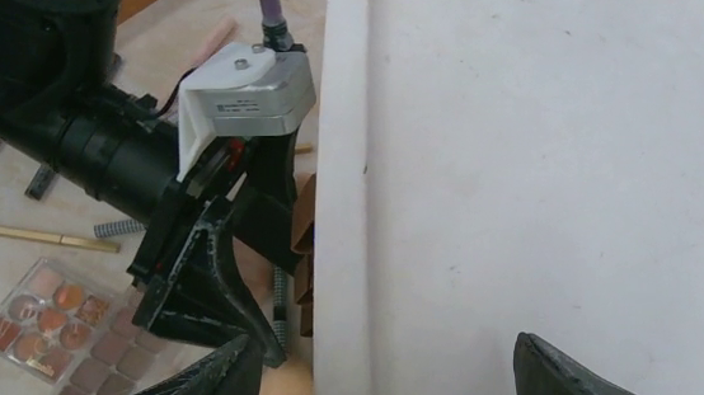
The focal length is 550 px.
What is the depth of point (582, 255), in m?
0.186
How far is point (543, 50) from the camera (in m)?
0.212
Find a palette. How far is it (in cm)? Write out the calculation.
Position in the image: (43, 328)
Edge pixels: (22, 367), (74, 273)
Apparent size = sqrt((74 - 22)**2 + (367 - 273)**2) = 107 px
Actual size ~ 7.2 cm
Distance from the camera = focal length * actual size / apparent size = 550 * 7.2 / 107 = 37.0 cm
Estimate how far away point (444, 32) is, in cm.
20.7
